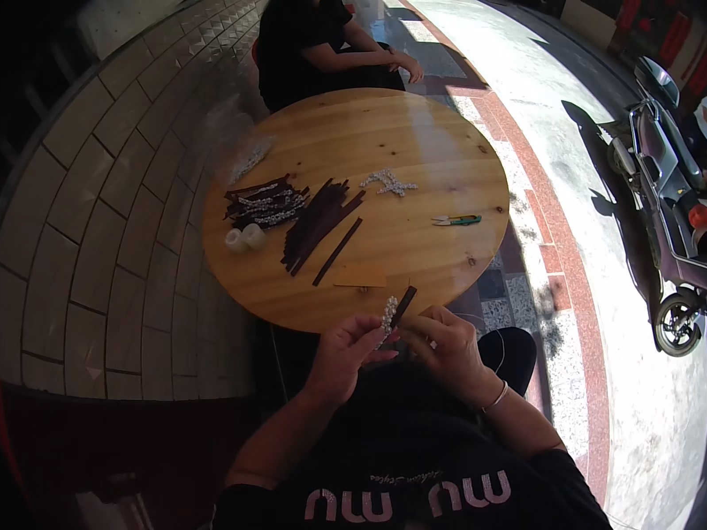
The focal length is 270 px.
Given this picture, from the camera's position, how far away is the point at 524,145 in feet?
4.30

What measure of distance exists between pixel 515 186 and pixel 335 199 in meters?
1.09

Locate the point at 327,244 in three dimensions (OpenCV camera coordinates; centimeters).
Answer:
(-5.0, -4.0, 52.8)

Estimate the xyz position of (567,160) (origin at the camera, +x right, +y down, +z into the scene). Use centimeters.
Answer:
(146.6, -80.5, 136.9)

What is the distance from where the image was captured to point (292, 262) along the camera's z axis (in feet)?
1.70

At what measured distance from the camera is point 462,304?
93.0 centimetres

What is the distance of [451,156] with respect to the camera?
0.59 metres

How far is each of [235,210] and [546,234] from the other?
126.5cm

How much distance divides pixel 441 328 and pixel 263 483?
272mm

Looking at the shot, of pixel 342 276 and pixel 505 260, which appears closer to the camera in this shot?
pixel 342 276

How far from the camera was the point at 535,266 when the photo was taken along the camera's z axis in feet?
3.20

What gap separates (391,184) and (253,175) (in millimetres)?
349

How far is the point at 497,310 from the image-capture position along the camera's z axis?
0.93 meters

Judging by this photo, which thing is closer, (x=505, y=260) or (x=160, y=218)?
(x=160, y=218)

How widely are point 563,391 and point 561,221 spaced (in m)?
0.82

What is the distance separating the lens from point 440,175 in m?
0.57

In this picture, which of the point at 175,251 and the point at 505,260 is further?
the point at 505,260

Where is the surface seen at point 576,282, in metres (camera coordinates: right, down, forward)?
(1.014, 0.055, 0.927)

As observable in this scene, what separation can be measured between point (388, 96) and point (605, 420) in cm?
160.4

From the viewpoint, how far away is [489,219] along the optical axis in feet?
1.68

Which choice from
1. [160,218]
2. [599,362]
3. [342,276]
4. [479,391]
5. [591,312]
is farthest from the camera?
[591,312]

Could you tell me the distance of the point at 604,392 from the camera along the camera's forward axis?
28.13 inches

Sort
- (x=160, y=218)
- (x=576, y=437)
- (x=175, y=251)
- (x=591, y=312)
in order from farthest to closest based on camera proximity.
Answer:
(x=591, y=312), (x=576, y=437), (x=175, y=251), (x=160, y=218)
